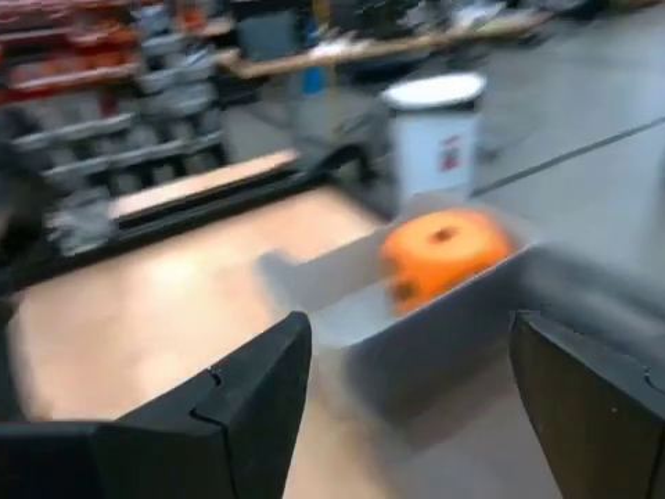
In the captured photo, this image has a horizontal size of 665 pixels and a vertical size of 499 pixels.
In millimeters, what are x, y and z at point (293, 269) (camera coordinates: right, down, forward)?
(-33, 17, 384)

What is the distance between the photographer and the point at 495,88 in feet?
13.230

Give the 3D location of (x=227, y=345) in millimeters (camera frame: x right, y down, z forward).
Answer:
(-91, 85, 402)

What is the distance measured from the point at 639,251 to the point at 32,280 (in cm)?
201.9

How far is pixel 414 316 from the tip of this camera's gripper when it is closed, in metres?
0.180

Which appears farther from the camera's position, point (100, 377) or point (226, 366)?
point (100, 377)

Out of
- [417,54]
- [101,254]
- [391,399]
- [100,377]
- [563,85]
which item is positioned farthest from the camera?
[563,85]

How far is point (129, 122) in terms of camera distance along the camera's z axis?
195.1cm

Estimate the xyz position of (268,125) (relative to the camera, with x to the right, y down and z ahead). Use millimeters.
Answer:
(-503, -983, 3611)

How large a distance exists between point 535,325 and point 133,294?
47.3 cm

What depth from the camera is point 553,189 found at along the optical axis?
2.301 m

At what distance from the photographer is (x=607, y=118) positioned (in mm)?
3066

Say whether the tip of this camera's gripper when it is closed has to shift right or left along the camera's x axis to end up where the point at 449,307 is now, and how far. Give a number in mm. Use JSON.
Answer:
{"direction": "right", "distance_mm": 61}

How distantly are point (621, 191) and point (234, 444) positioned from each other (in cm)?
261.5

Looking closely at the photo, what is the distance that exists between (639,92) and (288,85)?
2914 mm

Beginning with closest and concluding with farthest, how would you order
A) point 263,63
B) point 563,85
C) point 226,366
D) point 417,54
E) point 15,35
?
1. point 226,366
2. point 15,35
3. point 263,63
4. point 417,54
5. point 563,85

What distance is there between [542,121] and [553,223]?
1499 millimetres

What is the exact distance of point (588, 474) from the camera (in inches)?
2.80

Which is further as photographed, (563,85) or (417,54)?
(563,85)

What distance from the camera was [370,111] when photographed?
3.388 metres

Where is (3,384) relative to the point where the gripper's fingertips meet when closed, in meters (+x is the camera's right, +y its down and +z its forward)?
(-0.161, 0.040, 0.096)

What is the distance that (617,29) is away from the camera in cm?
513.3

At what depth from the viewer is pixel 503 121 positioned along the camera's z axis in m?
3.288

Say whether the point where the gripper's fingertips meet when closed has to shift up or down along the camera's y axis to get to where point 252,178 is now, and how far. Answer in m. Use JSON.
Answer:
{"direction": "up", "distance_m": 0.125}

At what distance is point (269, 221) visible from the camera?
0.591m

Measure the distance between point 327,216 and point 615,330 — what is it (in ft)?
1.188

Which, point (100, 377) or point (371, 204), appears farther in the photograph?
point (371, 204)
